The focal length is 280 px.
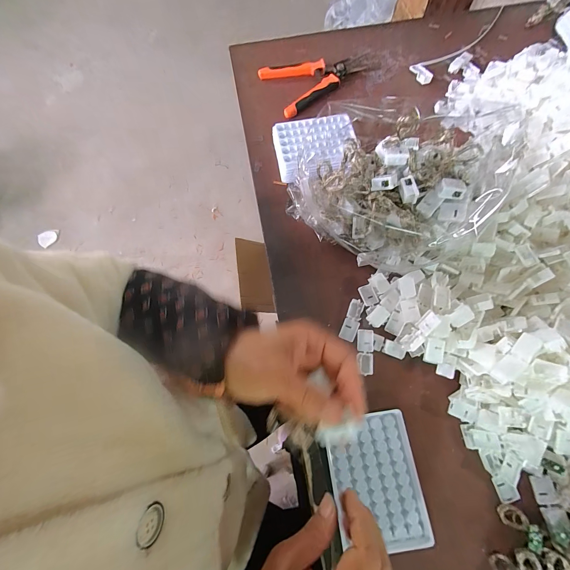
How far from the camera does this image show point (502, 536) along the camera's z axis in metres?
0.29

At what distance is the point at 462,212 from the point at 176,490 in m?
0.38

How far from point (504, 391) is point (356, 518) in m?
0.22

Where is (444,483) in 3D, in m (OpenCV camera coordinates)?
(0.177, 0.220, 0.308)

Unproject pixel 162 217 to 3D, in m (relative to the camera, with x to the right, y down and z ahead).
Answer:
(-0.570, -0.316, 1.287)

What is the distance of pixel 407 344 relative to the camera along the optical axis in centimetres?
34.2

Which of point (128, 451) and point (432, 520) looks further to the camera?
point (432, 520)

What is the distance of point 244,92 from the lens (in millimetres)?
529

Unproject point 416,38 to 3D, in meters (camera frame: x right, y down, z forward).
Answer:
(0.275, -0.516, 0.580)

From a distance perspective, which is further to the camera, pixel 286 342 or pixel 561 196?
pixel 561 196

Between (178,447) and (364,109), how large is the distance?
0.64 m

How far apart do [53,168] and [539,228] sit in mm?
1961

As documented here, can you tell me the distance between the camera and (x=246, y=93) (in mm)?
531

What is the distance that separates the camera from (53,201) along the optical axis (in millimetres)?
1368

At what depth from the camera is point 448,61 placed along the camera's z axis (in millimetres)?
541

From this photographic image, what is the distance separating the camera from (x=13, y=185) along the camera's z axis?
1.38m

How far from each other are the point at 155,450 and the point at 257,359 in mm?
108

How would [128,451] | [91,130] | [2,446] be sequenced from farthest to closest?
[91,130], [128,451], [2,446]

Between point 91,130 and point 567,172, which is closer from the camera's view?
point 567,172

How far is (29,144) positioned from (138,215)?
32.48 inches

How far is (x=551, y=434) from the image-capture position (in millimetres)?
292

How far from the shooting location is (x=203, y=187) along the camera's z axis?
1346 mm

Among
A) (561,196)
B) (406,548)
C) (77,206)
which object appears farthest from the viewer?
(77,206)
